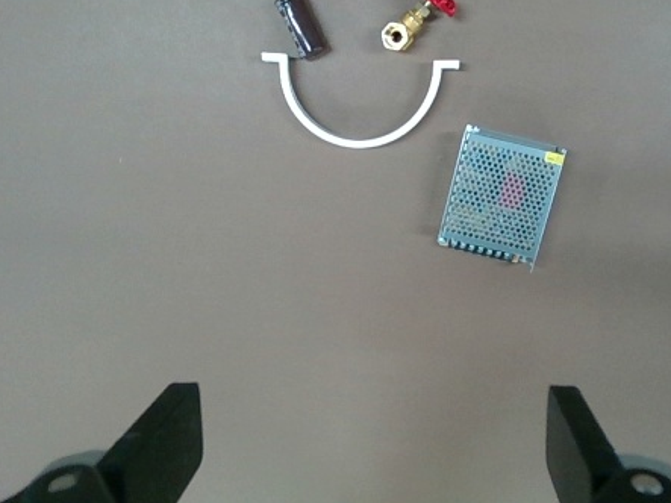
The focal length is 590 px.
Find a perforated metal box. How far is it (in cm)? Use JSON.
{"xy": [505, 174], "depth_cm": 58.8}
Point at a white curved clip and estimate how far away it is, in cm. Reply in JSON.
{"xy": [279, 59], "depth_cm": 58.7}
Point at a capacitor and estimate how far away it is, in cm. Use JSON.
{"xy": [293, 6], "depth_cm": 57.4}
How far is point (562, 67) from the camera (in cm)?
60.0
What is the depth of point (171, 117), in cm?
62.2
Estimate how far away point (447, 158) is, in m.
0.62
